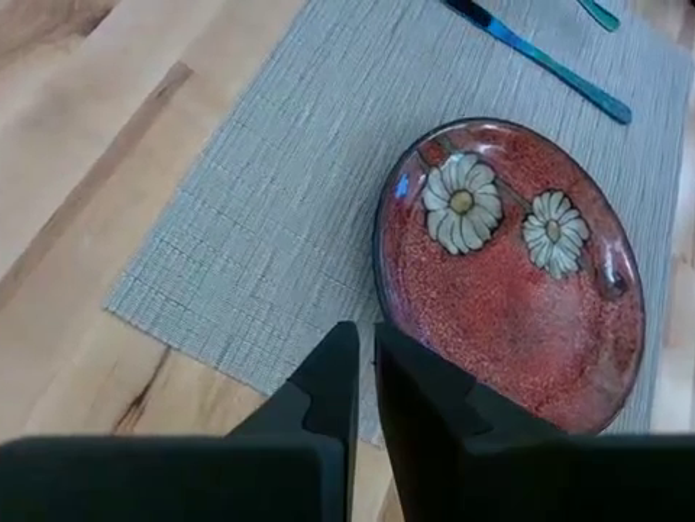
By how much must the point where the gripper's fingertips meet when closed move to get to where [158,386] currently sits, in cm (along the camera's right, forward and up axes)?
(-9.9, 11.7, -4.2)

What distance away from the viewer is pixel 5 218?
21.8 cm

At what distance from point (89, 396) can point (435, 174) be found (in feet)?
0.789

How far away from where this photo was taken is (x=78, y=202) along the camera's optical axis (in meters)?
0.233

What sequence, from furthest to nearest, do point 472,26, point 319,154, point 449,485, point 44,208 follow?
1. point 472,26
2. point 319,154
3. point 44,208
4. point 449,485

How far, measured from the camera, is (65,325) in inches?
8.55

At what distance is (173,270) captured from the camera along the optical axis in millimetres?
243

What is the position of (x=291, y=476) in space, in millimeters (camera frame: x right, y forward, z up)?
(-4, 35, -16)

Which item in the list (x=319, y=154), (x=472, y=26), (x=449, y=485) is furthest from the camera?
(x=472, y=26)

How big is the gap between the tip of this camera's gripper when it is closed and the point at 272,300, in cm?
15.9

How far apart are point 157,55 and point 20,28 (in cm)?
6.9

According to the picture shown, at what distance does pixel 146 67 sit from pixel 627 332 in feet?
1.203

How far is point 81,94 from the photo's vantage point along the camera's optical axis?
24.7 cm

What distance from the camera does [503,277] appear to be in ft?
1.066

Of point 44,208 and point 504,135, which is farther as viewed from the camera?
point 504,135

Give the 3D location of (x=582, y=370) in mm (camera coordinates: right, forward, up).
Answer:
(163, 328, -76)

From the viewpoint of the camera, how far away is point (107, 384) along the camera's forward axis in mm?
218

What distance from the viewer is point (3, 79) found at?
233 millimetres

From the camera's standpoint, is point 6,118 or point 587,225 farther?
point 587,225

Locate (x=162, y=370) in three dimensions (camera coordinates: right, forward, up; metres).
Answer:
(-0.092, 0.229, -0.054)

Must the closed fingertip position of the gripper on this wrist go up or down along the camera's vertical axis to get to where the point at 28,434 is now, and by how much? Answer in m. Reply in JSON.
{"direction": "down", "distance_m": 0.057}

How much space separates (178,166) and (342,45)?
0.149 meters

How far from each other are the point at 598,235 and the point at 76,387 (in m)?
0.353

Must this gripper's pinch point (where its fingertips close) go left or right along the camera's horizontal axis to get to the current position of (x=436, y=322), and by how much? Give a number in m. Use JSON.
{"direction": "right", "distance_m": 0.049}

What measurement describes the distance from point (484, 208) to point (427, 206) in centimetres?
4.8

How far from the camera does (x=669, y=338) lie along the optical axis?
1.264 ft
